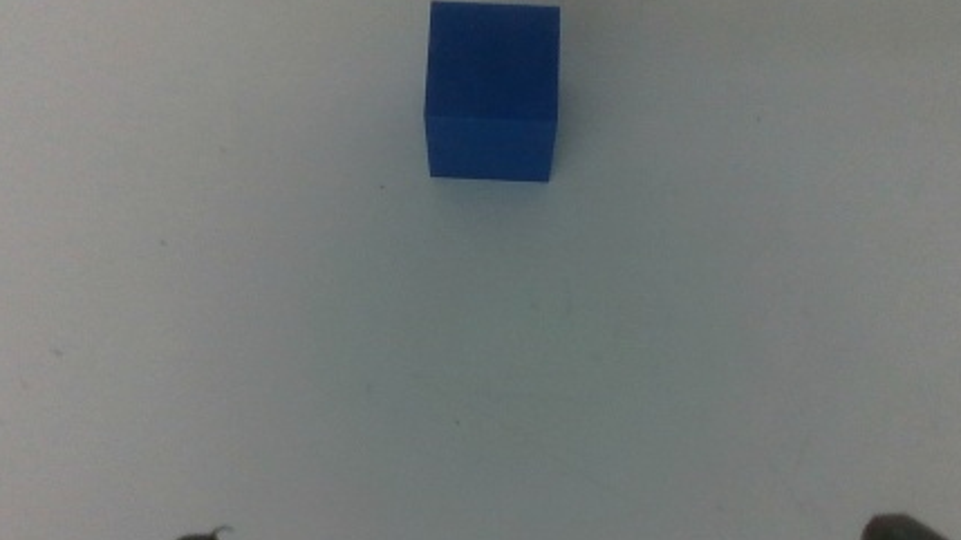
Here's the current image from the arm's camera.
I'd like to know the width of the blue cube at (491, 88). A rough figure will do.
48 millimetres
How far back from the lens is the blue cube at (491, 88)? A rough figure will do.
373 millimetres
